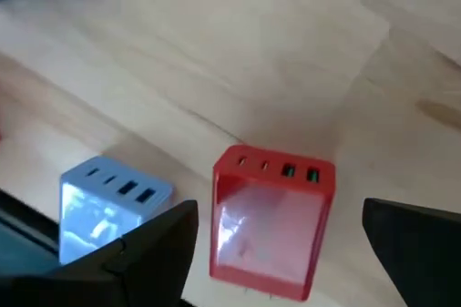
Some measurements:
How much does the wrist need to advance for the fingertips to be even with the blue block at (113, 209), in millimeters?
19 millimeters
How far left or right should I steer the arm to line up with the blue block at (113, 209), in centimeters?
left by 7.4 centimeters
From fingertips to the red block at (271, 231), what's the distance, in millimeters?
10 millimeters
